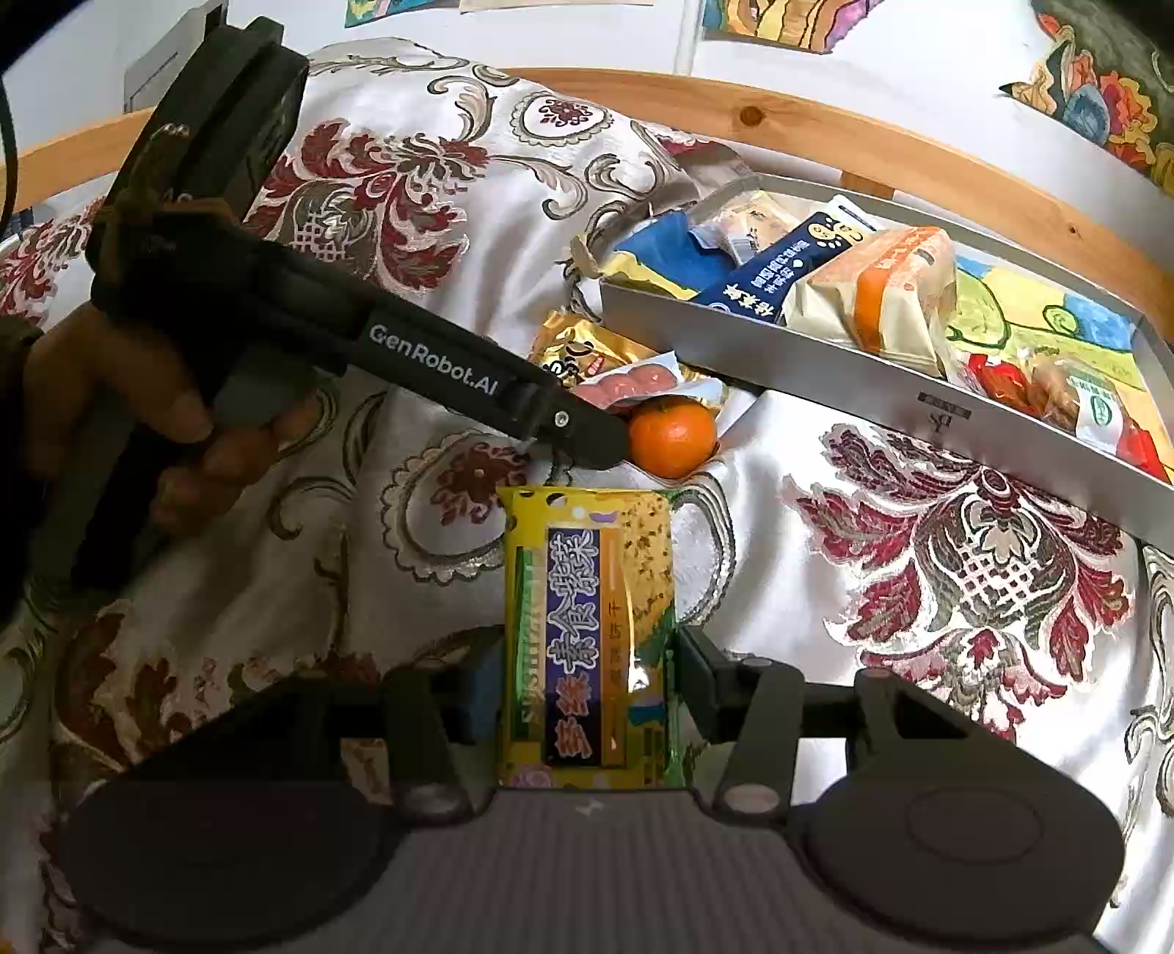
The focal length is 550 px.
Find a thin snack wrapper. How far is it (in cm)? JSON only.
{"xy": [588, 717], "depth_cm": 12.5}
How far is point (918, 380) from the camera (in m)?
0.18
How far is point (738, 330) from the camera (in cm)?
21.8
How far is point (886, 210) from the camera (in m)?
0.33
